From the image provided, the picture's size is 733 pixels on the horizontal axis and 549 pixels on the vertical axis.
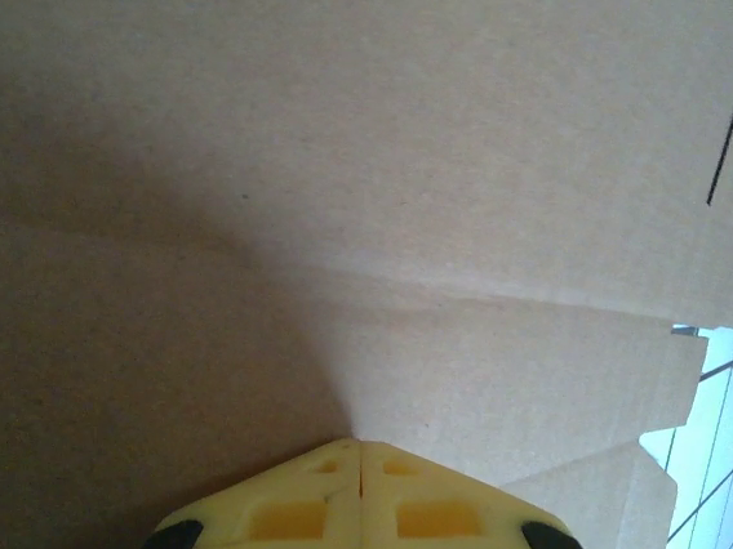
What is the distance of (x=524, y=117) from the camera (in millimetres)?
118

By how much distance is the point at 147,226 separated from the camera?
0.212 feet

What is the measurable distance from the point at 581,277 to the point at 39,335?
139 mm

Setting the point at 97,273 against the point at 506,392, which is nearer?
the point at 97,273

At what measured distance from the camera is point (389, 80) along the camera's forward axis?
88 mm

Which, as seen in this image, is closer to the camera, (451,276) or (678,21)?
(451,276)

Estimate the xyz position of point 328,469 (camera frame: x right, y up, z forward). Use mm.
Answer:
(-6, -31, 80)

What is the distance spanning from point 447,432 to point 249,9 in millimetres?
95

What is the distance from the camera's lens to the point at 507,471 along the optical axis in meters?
0.143

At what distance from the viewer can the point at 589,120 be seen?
0.138 metres

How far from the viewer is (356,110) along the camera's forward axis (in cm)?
8.5

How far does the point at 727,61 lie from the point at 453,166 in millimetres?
171

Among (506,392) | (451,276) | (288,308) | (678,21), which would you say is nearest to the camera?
(288,308)

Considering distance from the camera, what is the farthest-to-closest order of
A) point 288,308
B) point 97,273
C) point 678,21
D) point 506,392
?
point 678,21, point 506,392, point 288,308, point 97,273

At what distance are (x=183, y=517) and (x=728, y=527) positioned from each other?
53.8 centimetres

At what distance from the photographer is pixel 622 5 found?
5.49 inches

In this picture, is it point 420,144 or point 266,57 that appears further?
point 420,144

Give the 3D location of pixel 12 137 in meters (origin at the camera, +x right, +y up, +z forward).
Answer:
(-0.038, 0.015, 0.053)

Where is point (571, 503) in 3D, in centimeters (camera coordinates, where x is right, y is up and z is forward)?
(7.3, -8.1, 18.2)

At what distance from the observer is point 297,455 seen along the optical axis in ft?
0.293

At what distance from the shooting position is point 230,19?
0.220ft

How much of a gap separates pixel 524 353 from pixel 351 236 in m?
0.071

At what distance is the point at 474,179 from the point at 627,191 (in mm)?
81
